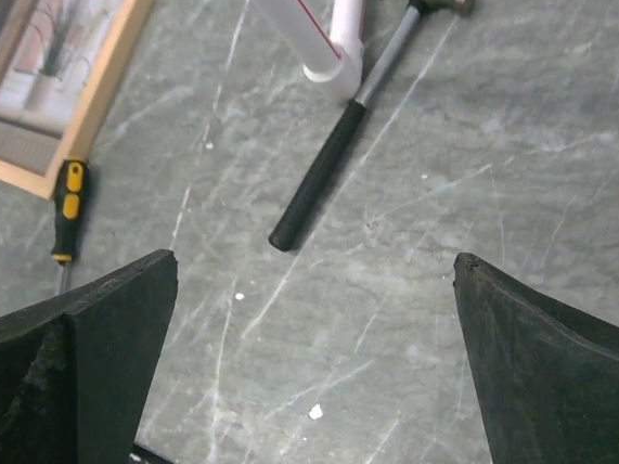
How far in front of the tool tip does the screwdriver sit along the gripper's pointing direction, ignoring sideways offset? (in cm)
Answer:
22.5
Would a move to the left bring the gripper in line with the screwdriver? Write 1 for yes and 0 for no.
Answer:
1
